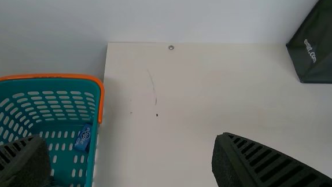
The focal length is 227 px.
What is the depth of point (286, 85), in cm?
53.7
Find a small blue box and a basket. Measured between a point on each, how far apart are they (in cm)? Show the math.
Small blue box: pixel (83, 137), depth ≈ 60.9 cm
Basket: pixel (90, 163), depth ≈ 39.4 cm
Offset in the image plane ≈ 7.8 cm
Depth offset = 60.9 − 39.4 = 21.5 cm
Total distance = √(offset in the image plane² + depth offset²) = √(7.8² + 21.5²) = 22.9 cm
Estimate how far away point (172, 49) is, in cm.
59.9
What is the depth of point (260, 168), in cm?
8.7
